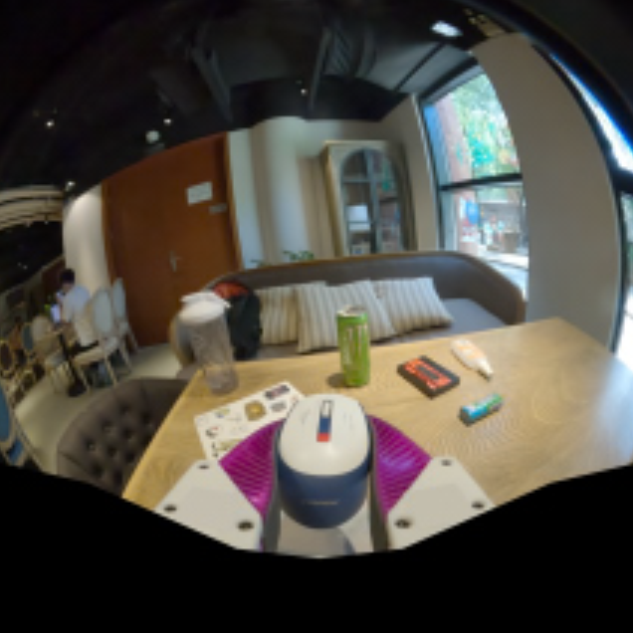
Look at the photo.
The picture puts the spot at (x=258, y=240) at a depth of 2.85 metres.
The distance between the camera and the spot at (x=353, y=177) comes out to 2.38 metres.
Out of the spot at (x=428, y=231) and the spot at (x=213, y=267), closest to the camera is the spot at (x=428, y=231).
